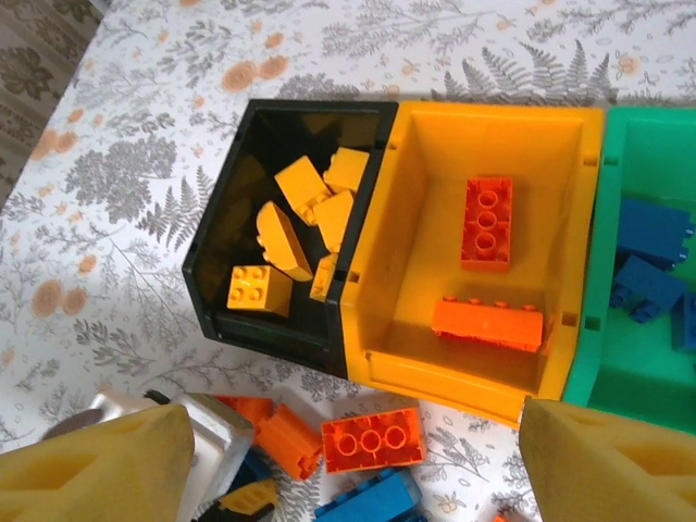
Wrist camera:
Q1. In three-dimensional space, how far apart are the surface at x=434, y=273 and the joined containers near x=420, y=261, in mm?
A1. The distance is about 14 mm.

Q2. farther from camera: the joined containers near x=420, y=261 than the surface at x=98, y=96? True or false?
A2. False.

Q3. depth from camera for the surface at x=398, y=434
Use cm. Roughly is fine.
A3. Close to 27 cm.

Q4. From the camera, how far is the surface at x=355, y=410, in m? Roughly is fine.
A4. 0.30 m.

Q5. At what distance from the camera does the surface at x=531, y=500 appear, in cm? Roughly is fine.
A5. About 25 cm from the camera.

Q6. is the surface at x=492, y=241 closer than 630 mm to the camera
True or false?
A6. True.

